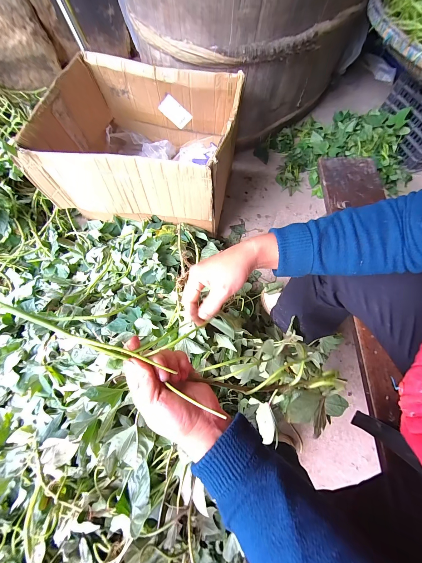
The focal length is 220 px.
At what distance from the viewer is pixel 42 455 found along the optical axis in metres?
0.493

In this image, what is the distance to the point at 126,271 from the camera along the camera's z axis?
2.309 ft

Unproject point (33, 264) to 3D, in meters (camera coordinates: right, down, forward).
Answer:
(-0.650, -0.062, 0.811)

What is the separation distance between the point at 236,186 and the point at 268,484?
102.1 centimetres

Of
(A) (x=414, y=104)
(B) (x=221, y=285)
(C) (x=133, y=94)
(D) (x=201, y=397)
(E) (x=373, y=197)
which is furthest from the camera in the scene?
(A) (x=414, y=104)

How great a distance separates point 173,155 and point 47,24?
699 millimetres

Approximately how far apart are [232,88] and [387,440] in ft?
3.189

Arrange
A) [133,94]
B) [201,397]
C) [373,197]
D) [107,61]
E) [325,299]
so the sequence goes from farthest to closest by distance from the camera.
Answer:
[133,94], [107,61], [373,197], [325,299], [201,397]

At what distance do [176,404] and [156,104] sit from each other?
0.959 metres

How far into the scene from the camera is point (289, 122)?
111.4 centimetres

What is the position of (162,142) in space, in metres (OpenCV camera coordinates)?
(-0.202, -0.573, 0.914)

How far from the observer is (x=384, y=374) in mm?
438

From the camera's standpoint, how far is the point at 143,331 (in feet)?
1.948

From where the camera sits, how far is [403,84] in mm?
1020

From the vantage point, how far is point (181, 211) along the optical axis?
0.702 metres

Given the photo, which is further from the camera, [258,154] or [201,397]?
[258,154]

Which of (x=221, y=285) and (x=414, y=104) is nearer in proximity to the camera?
(x=221, y=285)

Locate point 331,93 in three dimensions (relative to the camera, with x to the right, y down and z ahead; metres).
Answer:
(0.698, -1.088, 1.280)

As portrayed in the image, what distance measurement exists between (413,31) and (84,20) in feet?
4.173

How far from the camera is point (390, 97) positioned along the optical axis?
1.076 meters

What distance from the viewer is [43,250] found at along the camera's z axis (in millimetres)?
795

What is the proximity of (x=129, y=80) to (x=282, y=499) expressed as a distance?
1060mm

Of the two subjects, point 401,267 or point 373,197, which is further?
point 373,197
